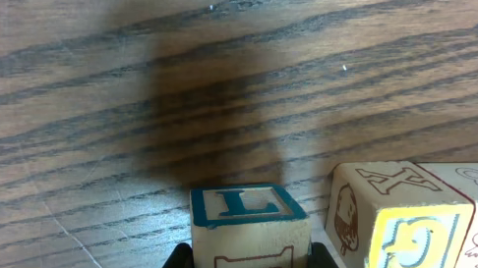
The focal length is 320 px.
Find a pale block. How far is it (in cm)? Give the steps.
Position in the image: (250, 226)
Opposite edges: (194, 254), (306, 254)
Apparent size = 306 - 194 = 112 px
Actual size ≈ 2.9 cm
Distance = focal length * actual size / apparent size = 320 * 2.9 / 112 = 8.3 cm
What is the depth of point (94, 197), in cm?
10.6
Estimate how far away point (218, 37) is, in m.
0.09
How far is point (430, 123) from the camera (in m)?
0.11
